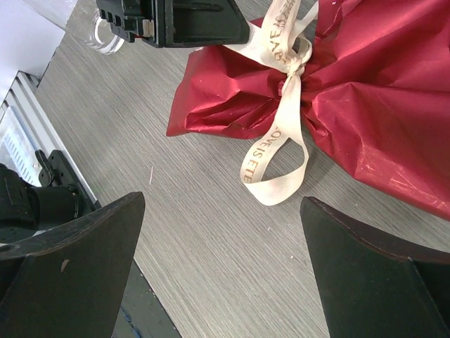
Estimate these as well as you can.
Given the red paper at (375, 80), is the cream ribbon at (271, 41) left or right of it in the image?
left
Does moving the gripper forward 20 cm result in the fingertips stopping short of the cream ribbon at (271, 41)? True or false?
false
